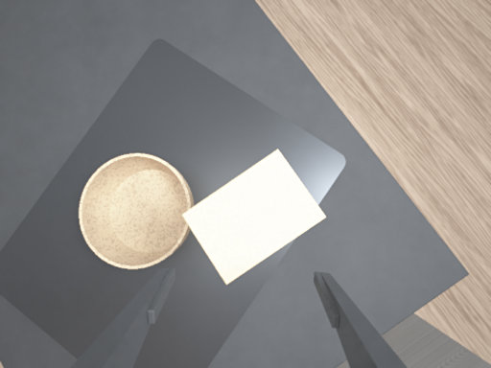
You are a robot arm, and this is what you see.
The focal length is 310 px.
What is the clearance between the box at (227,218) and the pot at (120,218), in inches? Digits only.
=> 1.4
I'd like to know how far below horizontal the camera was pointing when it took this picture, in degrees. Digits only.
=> 83
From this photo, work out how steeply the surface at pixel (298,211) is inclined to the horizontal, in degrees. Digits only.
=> 0
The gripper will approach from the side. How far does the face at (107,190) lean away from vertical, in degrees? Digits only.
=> 18
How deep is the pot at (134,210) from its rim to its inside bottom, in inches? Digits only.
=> 1.8
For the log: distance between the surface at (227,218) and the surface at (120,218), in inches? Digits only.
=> 10.2
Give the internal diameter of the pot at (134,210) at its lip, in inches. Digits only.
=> 4.8
